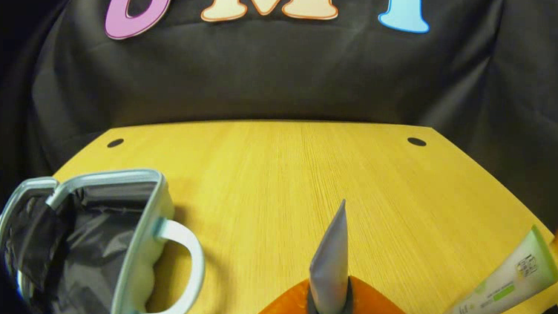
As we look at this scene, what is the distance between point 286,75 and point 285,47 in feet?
0.288

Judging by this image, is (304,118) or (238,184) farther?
(304,118)

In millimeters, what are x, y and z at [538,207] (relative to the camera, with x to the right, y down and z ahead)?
(920, 181, 446)

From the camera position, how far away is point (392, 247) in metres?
0.247

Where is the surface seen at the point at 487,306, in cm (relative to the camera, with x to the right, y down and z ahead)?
(15.0, 12.9, 9.0)

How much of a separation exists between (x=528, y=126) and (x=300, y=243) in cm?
75.8

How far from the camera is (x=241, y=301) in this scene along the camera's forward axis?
0.197 meters

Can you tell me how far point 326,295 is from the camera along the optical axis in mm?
88

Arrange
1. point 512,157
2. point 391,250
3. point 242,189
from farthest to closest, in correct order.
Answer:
point 512,157, point 242,189, point 391,250

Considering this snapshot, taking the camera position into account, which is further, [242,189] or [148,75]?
[148,75]

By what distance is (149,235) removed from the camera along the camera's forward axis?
0.707 feet

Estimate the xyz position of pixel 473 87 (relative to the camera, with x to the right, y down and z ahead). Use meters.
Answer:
(0.628, -0.300, 0.575)

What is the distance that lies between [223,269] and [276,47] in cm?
57.3

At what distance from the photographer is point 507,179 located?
491mm

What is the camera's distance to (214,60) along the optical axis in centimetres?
57.7

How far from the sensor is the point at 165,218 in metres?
0.254

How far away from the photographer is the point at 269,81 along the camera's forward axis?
0.623 m

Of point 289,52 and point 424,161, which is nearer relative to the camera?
point 424,161

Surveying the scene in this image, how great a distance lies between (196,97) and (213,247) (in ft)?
1.671

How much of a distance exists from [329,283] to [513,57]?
34.53 inches

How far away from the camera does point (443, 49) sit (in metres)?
0.542

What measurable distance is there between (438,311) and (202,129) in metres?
0.649

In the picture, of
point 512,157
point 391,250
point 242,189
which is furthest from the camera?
point 512,157
